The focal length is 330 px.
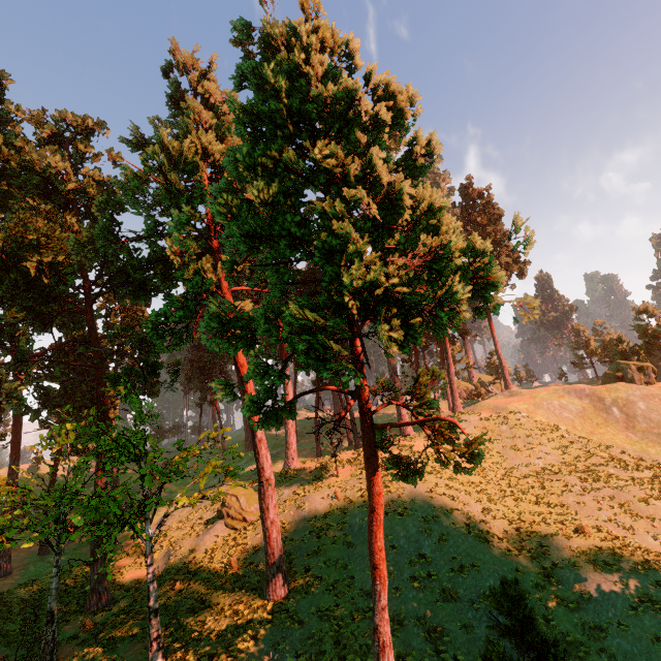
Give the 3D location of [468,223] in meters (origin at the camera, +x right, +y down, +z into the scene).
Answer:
(20.00, -15.50, 47.94)

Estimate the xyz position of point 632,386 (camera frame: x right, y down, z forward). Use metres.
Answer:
(31.96, 5.96, 34.97)

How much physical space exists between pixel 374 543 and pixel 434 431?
3.81 meters

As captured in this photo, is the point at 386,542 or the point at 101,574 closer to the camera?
the point at 386,542

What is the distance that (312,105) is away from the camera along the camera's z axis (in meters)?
8.94

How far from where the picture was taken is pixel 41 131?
2509 cm

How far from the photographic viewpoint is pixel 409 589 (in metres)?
16.2

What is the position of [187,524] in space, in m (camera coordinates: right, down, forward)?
(-13.14, 17.79, 30.36)

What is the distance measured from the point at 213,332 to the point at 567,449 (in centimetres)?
3333

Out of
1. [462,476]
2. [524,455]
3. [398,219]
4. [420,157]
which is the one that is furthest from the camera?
[524,455]

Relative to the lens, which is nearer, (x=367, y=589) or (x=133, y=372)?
(x=367, y=589)

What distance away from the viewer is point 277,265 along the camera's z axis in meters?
9.39

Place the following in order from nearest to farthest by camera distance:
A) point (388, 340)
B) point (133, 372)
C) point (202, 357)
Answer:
point (388, 340), point (133, 372), point (202, 357)

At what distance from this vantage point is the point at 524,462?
91.0 ft

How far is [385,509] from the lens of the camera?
20766 mm

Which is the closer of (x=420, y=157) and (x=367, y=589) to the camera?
(x=420, y=157)

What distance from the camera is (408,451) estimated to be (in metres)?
28.5

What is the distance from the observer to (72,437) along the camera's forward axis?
757 inches

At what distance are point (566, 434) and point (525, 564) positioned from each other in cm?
1739

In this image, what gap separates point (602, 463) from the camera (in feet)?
87.8

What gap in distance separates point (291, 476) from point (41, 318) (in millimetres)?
23594

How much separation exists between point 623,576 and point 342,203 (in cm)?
2330

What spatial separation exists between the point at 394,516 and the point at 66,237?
26721 millimetres
